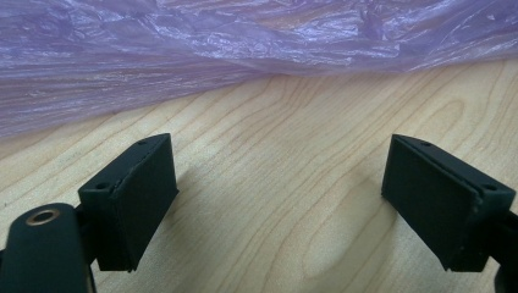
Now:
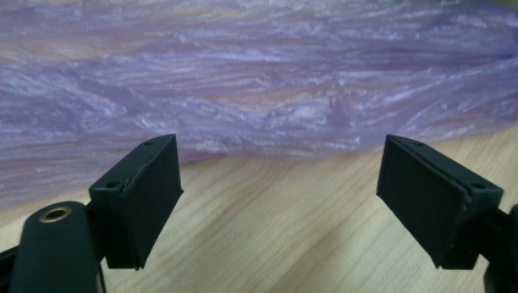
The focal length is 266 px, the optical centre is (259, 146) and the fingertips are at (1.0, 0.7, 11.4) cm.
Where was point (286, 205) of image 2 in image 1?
[313, 132]
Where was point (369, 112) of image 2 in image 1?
[403, 29]
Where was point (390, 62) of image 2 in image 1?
out of view
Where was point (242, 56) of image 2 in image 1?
out of view
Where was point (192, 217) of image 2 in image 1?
[209, 146]
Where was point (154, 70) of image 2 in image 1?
out of view
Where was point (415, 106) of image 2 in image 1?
[457, 19]
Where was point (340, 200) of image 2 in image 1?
[372, 126]
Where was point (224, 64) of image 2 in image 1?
out of view
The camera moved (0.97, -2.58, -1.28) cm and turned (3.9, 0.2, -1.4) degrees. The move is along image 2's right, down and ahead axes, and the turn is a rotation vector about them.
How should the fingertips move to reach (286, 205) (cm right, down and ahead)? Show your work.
In image 1: (313, 132)
Lens distortion: small
Corrected for the turn = (313, 132) rotated by (-3.9, -0.2, 1.4) degrees = (312, 151)
Shift in y = 151 − 205 = -54 px
Pixels from centre = 151 − 146 = 5 px
Depth = (focal length × move down − pixels from centre × move ahead) ÷ shift = (266 × (-2.58) − 5 × (-1.28)) ÷ (-54) = (-686.28 − (-6.4)) ÷ (-54) = -679.88 ÷ (-54) = 12.6 cm
Right of the camera = (x − centre x) × depth ÷ focal length = (286 − 259) × 12.6 ÷ 266 = 1.3 cm
Down from the camera = (y − centre y) × depth ÷ focal length = (205 − 146) × 12.6 ÷ 266 = 2.8 cm
From the fingertips = (right, down, depth) − fingertips = (1.3, 2.8, 12.6) − (1.0, 0.7, 11.4) = (0.3, 2.1, 1.2) cm
Is that point where the fingertips would close? no
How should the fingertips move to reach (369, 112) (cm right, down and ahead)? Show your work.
In image 1: (403, 29)
Lens distortion: small
Corrected for the turn = (403, 29) rotated by (-3.9, -0.2, 1.4) degrees = (401, 54)
Shift in y = 54 − 112 = -58 px
Pixels from centre = 54 − 146 = -92 px
Depth = (focal length × move down − pixels from centre × move ahead) ÷ shift = (266 × (-2.58) − (-92) × (-1.28)) ÷ (-58) = (-686.28 − 117.76) ÷ (-58) = -804.04 ÷ (-58) = 13.9 cm
Right of the camera = (x − centre x) × depth ÷ focal length = (369 − 259) × 13.9 ÷ 266 = 5.7 cm
Down from the camera = (y − centre y) × depth ÷ focal length = (112 − 146) × 13.9 ÷ 266 = -1.8 cm
From the fingertips = (right, down, depth) − fingertips = (5.7, -1.8, 13.9) − (1.0, 0.7, 11.4) = (4.7, -2.5, 2.5) cm
Is that point where the fingertips would close? no
